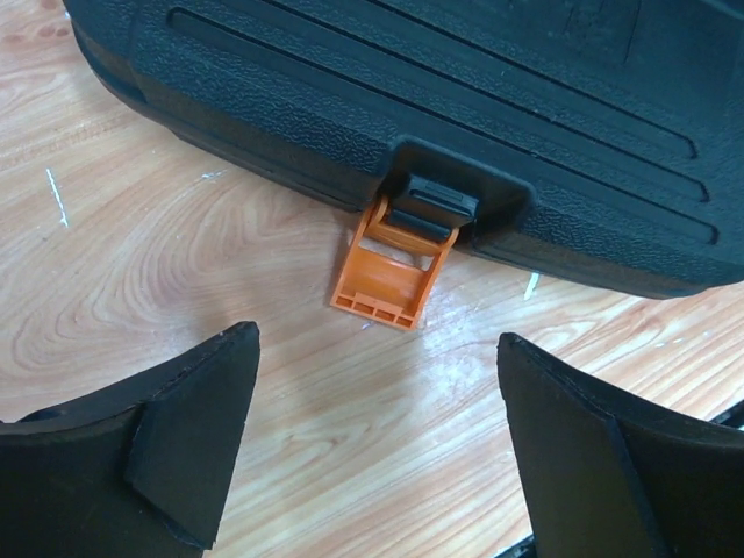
Q: sideways offset the orange latch at (384, 290) vs gripper
Use a full sentence.
A: Seen from the wrist camera, the orange latch at (384, 290) is offset from the fingertips by 0.2 cm right.
Q: sideways offset the tool case at (564, 133) vs gripper
Use a full sentence.
A: Seen from the wrist camera, the tool case at (564, 133) is offset from the fingertips by 5.5 cm right.
Q: Looking down the gripper's axis, how far ahead of the tips is the tool case at (564, 133)? Use a full sentence.
A: The fingertips would come level with the tool case at (564, 133) after a forward move of 4.1 cm.
Q: Tool tip moves 7 cm along its heading. Still short of the orange latch at (384, 290) afterwards? (yes/no)
A: no
